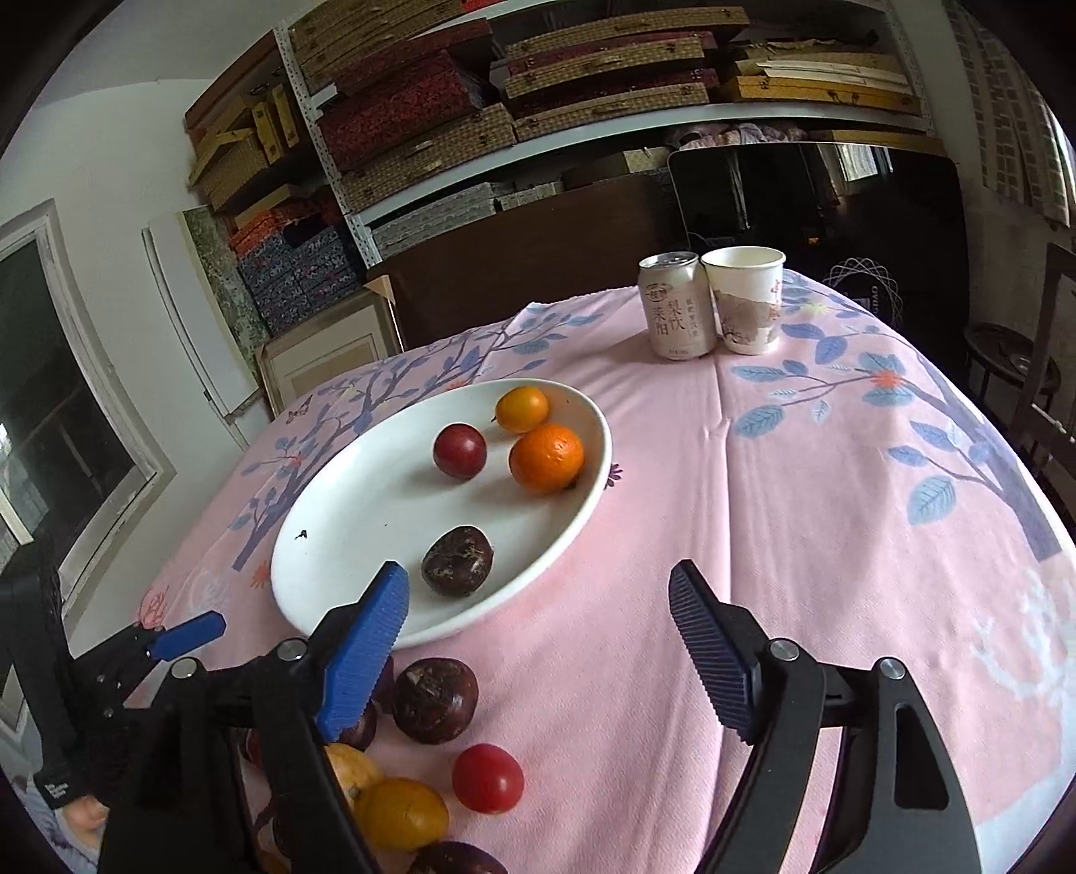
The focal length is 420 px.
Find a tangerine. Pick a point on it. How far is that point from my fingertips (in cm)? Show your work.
Where the fingertips would meet: pixel (544, 572), depth ~ 12.9 cm
Tangerine: pixel (547, 456), depth ~ 24.2 cm
Ahead = object depth - fingertip depth = 24.2 - 12.9 = 11.3 cm
Right of the fingertips ~ 0.2 cm
Down from the fingertips ~ -3.7 cm
Straight-line distance = sqrt(ahead**2 + right**2 + down**2) = sqrt(11.3**2 + 0.2**2 + (-3.7)**2) = 11.9 cm
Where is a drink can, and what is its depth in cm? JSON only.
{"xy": [674, 290], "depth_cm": 31.3}
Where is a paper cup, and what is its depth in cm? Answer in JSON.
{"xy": [745, 274], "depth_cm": 27.3}
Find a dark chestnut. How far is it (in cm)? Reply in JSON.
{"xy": [435, 702], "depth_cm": 15.4}
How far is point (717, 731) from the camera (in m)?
0.126
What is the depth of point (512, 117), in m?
0.833
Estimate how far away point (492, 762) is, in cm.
12.8
